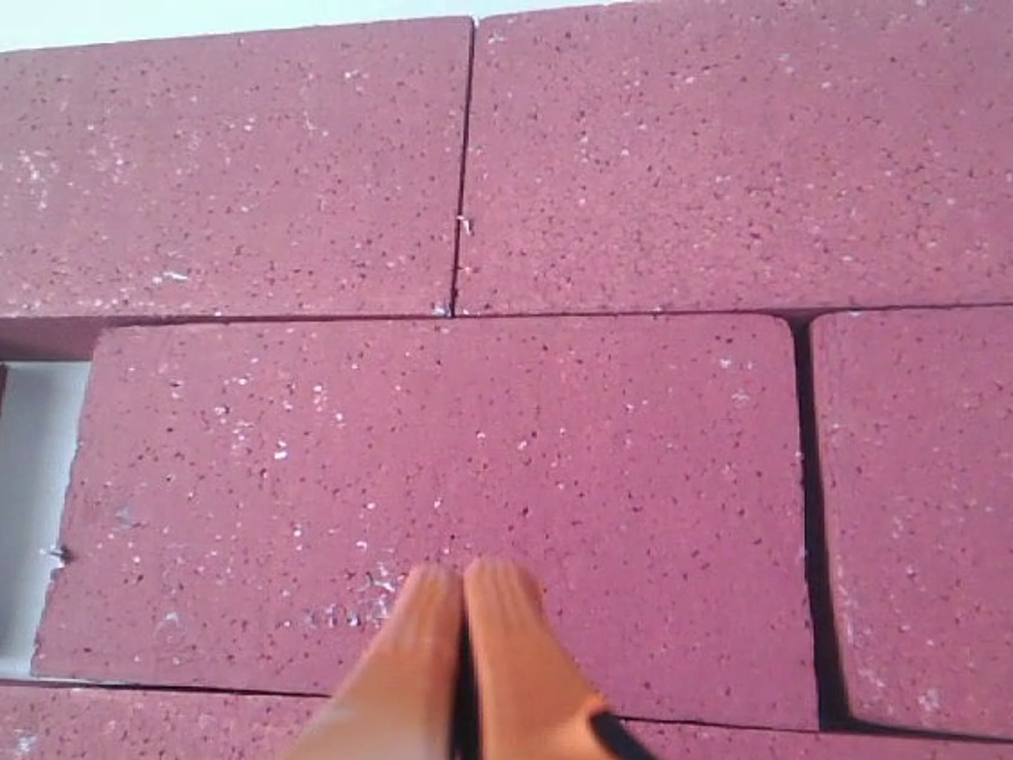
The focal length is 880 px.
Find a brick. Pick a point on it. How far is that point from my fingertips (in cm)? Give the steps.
Where the fingertips would meet: at (467, 629), depth ≈ 12.0 cm
Brick: at (931, 396), depth ≈ 25.2 cm
Ahead = object depth - fingertip depth = 25.2 - 12.0 = 13.2 cm
Right of the fingertips ≈ 13.0 cm
Down from the fingertips ≈ -3.1 cm
Straight-line distance = √(ahead² + right² + down²) = √(13.2² + 13.0² + (-3.1)²) = 18.8 cm
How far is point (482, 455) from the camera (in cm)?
27.5
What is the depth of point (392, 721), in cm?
7.8
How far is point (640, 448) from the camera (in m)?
0.27
